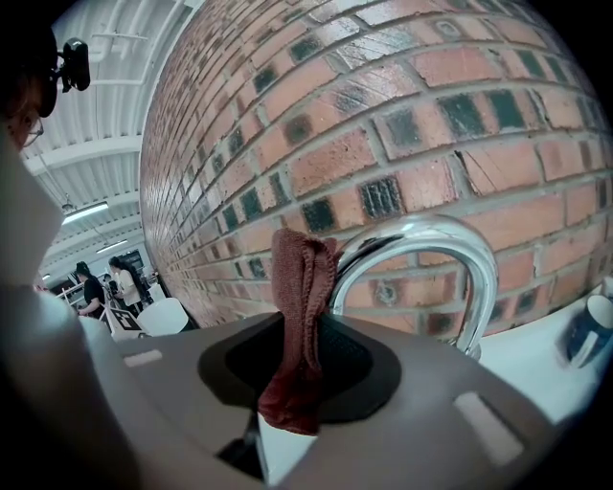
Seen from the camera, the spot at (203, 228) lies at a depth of 37.4 cm.
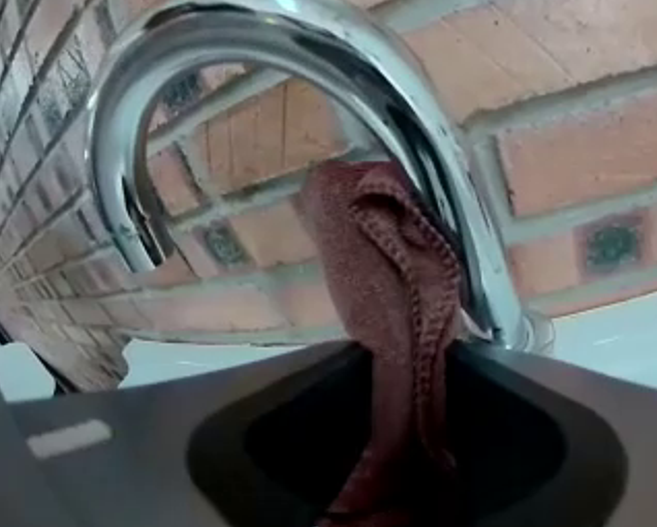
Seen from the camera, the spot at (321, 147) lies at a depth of 16.8 cm.
